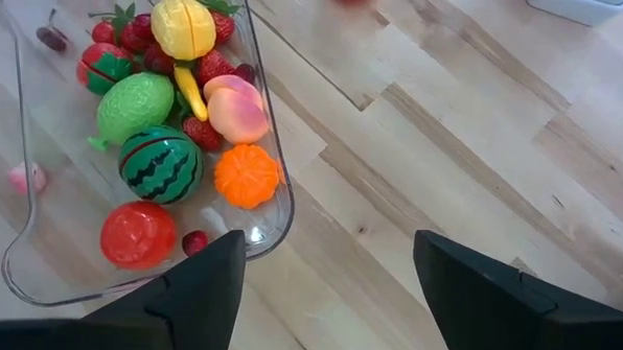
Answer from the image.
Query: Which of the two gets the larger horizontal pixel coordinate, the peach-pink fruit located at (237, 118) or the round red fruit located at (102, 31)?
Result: The peach-pink fruit
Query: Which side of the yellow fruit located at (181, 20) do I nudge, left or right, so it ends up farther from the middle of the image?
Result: Right
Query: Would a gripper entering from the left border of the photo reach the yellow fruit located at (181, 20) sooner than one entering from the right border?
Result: Yes
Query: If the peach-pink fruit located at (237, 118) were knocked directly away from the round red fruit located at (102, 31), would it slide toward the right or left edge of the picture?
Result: Right
